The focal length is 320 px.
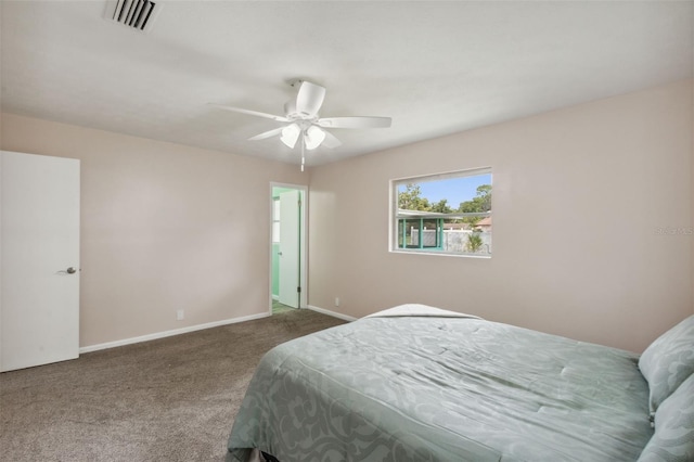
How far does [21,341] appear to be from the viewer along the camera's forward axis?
2.96m

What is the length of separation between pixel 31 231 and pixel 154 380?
1.86m

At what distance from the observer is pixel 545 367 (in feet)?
5.14

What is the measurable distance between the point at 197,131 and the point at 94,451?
9.65 feet

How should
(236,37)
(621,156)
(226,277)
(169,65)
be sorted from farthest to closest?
1. (226,277)
2. (621,156)
3. (169,65)
4. (236,37)

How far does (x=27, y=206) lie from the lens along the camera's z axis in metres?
2.97

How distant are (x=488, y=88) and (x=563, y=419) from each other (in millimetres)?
2230

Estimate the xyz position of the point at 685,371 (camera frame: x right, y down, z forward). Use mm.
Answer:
(1233, 511, 1149)

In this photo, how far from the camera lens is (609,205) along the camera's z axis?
2594 millimetres

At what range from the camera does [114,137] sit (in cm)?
359

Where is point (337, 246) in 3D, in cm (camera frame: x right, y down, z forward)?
(-14, 24, 489)

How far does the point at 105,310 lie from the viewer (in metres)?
3.55

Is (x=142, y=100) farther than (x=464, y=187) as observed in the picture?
No

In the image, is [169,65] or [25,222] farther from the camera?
[25,222]

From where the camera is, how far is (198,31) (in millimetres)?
1778

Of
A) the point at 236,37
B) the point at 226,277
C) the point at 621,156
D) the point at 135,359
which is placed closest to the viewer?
the point at 236,37

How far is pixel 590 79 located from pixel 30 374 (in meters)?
5.24

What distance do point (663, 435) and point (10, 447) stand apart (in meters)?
3.15

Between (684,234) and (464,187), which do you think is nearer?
(684,234)

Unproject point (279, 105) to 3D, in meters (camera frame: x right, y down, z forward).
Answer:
(-0.59, -1.10, 2.77)

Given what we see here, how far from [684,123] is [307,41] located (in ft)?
9.01

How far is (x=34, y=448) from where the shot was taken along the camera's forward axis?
6.20 ft

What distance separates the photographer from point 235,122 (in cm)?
321
